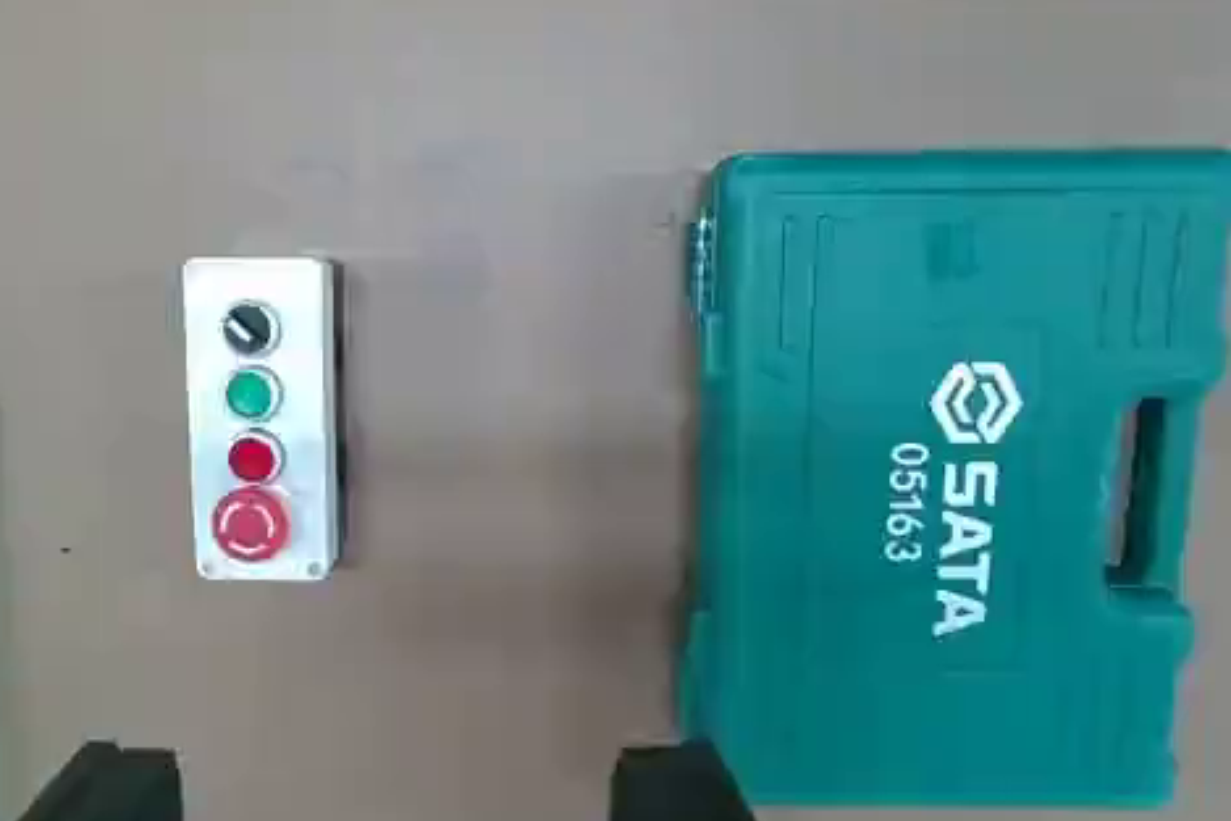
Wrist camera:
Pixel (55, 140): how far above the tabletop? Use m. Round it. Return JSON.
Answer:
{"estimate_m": 0.00}
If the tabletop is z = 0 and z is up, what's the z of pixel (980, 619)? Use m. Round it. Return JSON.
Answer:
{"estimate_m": 0.07}
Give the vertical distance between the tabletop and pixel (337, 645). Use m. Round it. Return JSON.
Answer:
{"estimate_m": 0.00}
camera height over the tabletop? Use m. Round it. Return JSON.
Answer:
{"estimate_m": 0.58}
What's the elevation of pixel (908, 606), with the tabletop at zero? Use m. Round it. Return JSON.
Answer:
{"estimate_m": 0.07}
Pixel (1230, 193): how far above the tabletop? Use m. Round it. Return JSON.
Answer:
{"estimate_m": 0.07}
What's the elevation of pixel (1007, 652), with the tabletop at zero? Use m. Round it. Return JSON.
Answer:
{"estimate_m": 0.07}
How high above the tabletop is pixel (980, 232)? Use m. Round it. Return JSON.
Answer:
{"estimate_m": 0.07}
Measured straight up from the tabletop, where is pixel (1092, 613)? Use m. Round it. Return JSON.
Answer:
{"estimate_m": 0.07}
